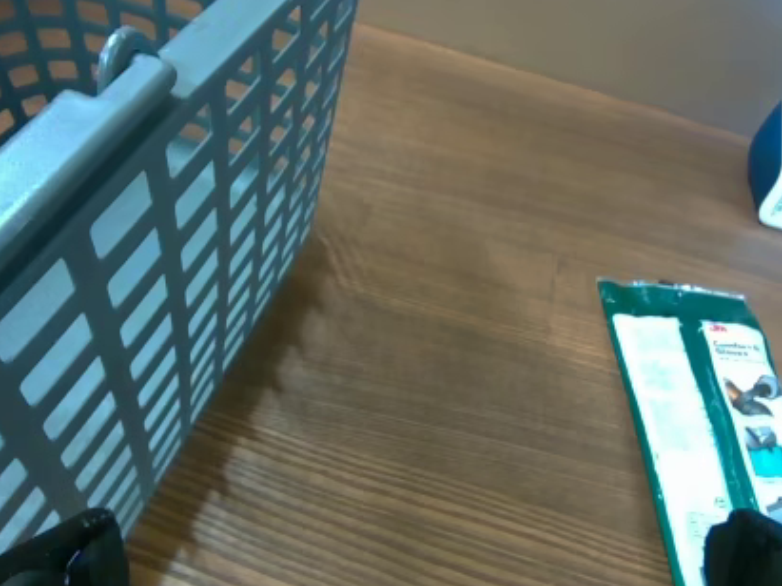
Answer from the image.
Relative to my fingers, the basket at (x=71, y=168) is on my left.
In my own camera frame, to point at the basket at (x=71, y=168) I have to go up.
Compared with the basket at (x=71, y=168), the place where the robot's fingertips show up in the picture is lower.
